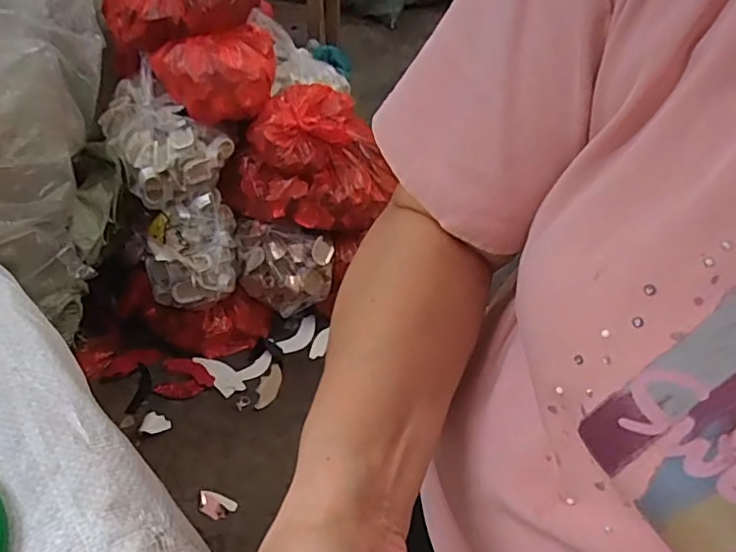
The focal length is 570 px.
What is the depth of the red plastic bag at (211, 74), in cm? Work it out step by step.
Edges: (148, 61), (276, 61)
Actual size ~ 23.1 cm
Size in the image = 276 - 148 = 128 px
Distance from the camera = focal length * actual size / size in the image = 570 * 23.1 / 128 = 102.9 cm
